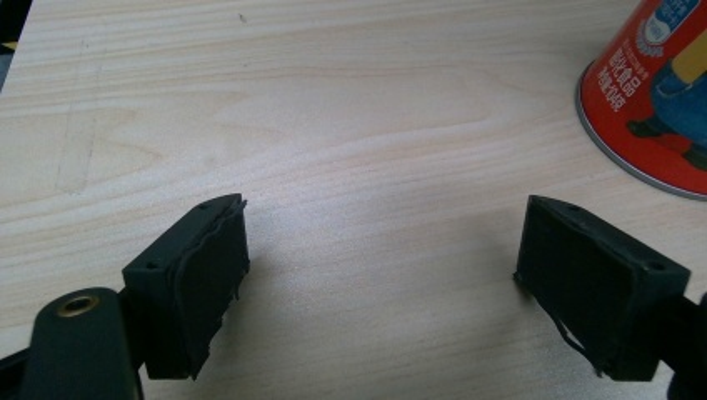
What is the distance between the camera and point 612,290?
6.1cm

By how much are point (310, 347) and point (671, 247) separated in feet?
0.37

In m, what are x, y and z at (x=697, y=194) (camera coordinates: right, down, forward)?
(0.110, -0.002, 0.114)

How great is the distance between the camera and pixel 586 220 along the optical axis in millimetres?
71

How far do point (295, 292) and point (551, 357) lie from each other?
6.9cm

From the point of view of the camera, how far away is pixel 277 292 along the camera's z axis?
0.10m

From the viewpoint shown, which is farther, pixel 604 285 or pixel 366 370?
pixel 366 370

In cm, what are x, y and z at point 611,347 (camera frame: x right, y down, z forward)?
(4.5, 2.6, 6.2)

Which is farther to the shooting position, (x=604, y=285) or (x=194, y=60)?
(x=194, y=60)

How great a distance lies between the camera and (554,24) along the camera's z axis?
0.525ft

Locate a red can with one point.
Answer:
[659,92]

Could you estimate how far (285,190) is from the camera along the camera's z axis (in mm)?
116

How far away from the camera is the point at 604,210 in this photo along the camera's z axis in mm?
115

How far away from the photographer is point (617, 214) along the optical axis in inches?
4.51

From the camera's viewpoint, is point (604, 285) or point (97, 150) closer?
point (604, 285)

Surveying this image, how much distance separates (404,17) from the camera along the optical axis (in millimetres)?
160

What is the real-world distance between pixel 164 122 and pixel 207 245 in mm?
83
